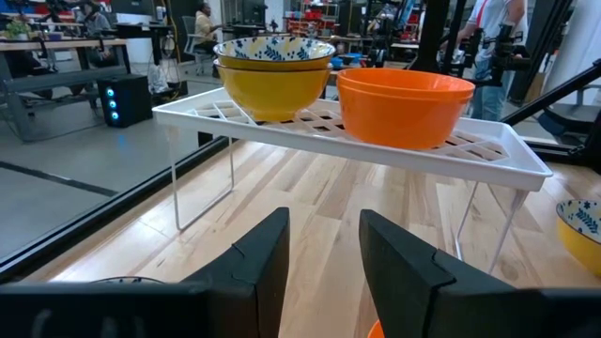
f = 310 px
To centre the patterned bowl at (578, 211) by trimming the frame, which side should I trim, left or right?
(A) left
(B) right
(A)
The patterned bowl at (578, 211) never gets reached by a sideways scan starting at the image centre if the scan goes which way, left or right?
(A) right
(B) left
(B)
